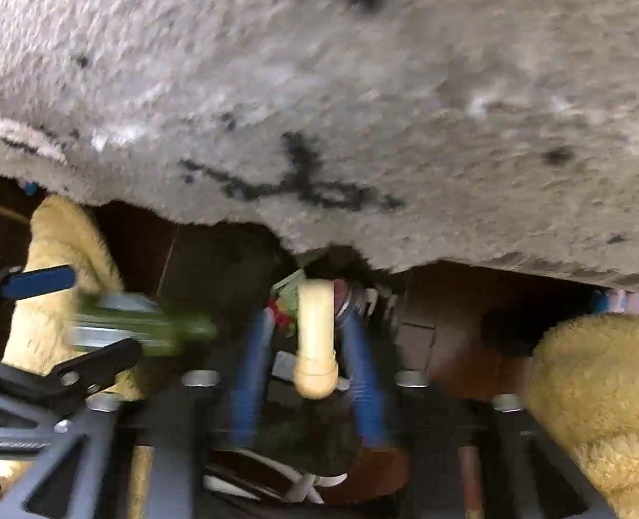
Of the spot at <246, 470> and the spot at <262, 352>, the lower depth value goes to the spot at <262, 352>.
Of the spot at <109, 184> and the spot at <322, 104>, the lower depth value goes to the spot at <322, 104>.
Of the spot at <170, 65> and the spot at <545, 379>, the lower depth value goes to the spot at <170, 65>.
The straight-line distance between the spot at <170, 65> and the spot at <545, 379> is 34.4 centimetres.
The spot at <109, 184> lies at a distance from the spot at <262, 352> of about 16.8 centimetres.
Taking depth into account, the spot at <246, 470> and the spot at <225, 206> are 32.0 centimetres apart.
